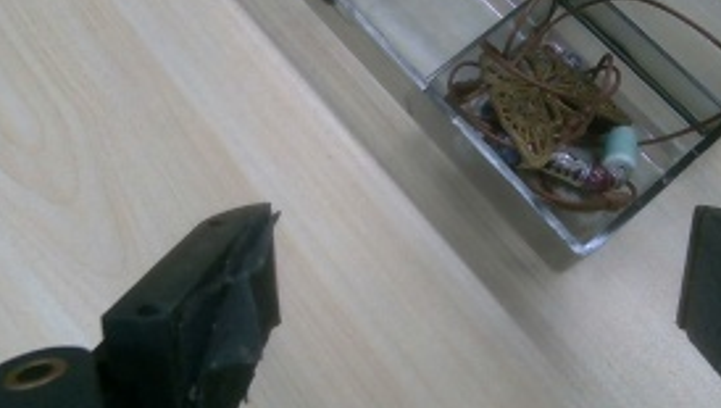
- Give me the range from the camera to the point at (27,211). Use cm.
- 19.2 centimetres
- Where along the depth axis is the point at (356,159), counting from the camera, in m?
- 0.179 metres
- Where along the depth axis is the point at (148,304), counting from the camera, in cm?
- 6.9 centimetres
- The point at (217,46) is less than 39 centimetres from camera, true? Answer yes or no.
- yes
